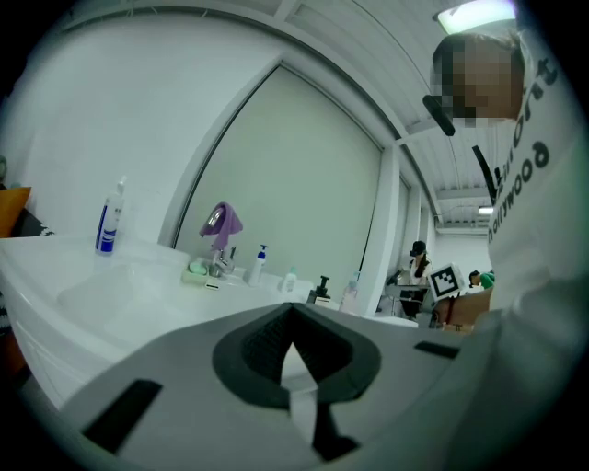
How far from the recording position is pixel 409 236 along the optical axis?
1785mm

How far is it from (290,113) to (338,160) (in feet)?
1.855

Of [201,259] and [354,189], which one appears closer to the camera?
[201,259]

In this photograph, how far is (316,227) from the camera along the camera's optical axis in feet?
3.350

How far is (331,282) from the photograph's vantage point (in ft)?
3.721

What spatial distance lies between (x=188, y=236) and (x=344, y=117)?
1801mm

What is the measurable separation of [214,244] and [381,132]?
2.067 metres

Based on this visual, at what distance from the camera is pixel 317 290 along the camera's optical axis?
526mm

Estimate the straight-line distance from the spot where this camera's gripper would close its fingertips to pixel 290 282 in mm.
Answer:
535

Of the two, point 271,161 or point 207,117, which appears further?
point 271,161

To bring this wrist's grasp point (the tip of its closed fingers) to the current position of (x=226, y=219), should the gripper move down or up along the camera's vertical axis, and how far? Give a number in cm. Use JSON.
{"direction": "up", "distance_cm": 10.3}

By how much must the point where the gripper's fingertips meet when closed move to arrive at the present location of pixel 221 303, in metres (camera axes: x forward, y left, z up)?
(0.331, 0.269, -0.193)

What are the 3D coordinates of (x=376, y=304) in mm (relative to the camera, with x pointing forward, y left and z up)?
(1239, -874, -721)

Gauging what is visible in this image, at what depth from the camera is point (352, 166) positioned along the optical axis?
47.81 inches

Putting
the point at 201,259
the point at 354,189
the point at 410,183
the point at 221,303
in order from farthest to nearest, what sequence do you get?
the point at 410,183 → the point at 354,189 → the point at 201,259 → the point at 221,303

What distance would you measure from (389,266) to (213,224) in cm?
207.8

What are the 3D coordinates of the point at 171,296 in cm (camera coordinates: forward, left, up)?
(35.1, 40.4, -20.4)

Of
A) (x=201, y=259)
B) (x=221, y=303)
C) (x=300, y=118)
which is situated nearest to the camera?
(x=221, y=303)

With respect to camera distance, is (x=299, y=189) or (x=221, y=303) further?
(x=299, y=189)

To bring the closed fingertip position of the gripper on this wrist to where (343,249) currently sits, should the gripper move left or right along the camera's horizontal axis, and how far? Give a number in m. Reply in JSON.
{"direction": "right", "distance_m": 0.437}

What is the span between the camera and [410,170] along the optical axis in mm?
1657

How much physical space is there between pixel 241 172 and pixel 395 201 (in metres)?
1.581

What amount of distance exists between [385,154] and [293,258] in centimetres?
180.2

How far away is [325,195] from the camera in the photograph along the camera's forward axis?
1.056 meters

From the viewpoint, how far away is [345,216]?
1.176 meters

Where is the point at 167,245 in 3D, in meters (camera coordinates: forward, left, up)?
(0.529, 0.605, -0.047)

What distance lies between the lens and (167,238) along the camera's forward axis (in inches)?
20.64
